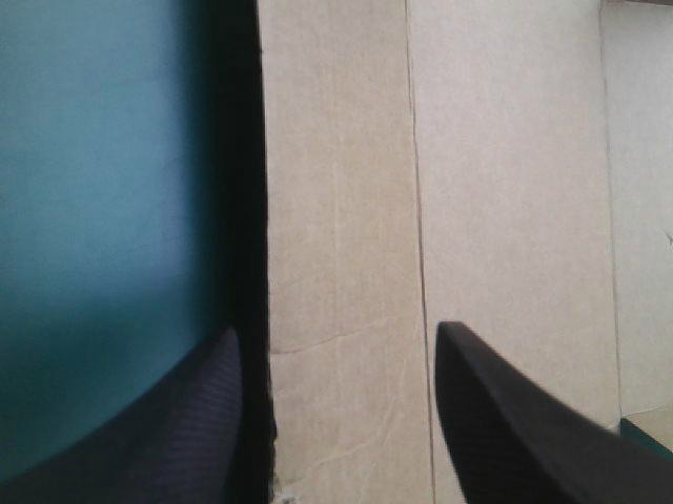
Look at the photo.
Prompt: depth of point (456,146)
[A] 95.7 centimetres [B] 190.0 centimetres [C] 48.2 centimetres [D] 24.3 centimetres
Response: D

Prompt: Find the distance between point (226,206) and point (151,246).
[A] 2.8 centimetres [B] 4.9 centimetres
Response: A

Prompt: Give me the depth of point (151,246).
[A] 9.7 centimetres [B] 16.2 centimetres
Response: B

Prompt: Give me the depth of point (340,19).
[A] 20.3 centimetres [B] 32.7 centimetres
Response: A

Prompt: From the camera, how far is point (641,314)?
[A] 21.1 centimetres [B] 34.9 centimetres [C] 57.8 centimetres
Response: B

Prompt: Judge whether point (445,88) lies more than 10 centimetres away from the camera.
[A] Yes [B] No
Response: A

